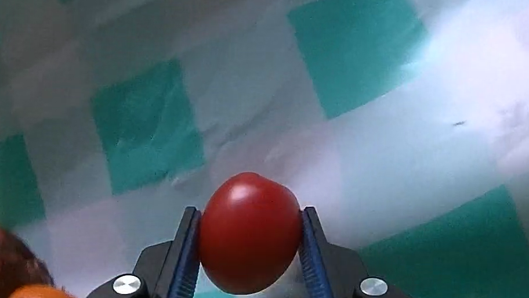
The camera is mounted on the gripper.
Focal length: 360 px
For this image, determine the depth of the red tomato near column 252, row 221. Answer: 10.4 centimeters
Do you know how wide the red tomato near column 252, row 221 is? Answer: 3.2 centimeters
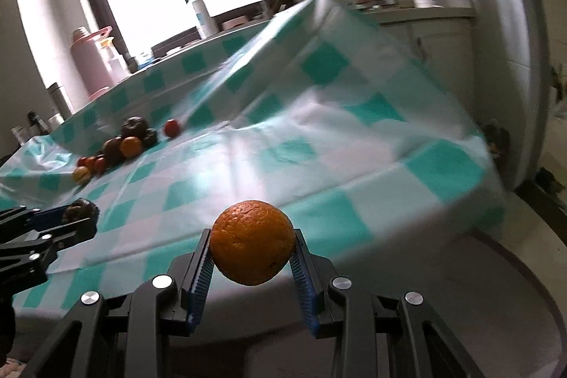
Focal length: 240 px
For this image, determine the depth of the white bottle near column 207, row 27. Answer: 102.6 centimeters
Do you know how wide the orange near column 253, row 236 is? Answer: 3.6 centimeters
